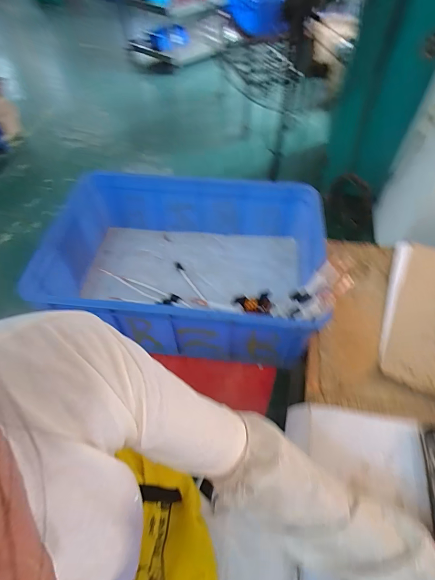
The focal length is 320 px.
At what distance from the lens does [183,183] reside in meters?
0.843

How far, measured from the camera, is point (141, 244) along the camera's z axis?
0.947 metres

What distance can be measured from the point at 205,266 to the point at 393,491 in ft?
2.050

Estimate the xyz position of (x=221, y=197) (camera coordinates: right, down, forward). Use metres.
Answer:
(0.011, -0.246, 0.859)

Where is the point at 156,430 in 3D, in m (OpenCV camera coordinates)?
(-0.054, 0.125, 0.289)

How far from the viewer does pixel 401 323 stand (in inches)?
31.04

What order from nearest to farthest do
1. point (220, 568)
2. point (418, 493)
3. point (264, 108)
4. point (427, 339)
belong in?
point (220, 568) < point (418, 493) < point (427, 339) < point (264, 108)

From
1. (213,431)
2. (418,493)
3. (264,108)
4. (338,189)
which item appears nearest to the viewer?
(213,431)

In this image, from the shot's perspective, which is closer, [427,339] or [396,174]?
[427,339]

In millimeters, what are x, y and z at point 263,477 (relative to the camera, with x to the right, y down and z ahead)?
(48, 194, 337)

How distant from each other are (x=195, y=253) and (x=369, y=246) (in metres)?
0.476

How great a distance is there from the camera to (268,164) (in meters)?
2.456

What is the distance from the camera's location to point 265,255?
915 millimetres

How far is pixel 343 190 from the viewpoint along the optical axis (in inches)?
75.67

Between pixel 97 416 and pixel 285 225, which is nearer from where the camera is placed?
pixel 97 416

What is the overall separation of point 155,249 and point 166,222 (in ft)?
0.301

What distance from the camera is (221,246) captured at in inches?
37.30

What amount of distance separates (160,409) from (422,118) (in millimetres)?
1541

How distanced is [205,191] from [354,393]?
1.949 feet

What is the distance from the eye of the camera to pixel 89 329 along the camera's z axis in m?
0.258

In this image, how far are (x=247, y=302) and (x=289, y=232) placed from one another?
29.9cm

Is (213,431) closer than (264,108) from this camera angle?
Yes

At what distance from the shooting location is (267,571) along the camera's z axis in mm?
449
